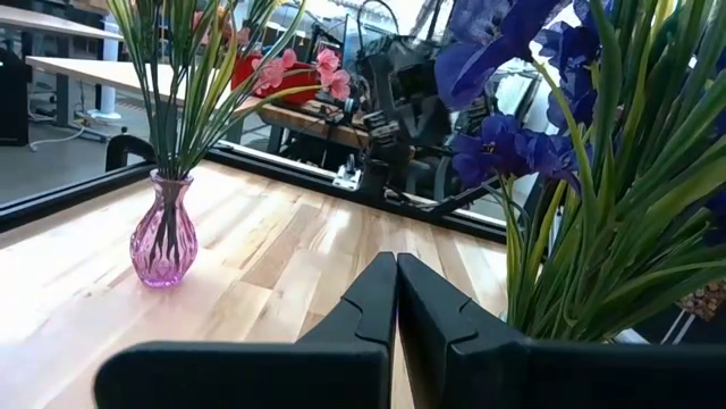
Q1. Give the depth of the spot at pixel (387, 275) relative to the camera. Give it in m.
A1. 0.087 meters from the camera.

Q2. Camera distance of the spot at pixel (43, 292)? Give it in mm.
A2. It's 311 millimeters away.

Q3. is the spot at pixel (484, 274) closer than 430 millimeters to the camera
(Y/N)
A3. N

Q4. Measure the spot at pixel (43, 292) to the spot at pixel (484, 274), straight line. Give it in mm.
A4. About 555 millimeters, straight-line.

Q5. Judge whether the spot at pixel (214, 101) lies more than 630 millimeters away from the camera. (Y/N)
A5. N

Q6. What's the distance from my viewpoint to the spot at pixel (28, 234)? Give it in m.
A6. It's 0.377 meters away.

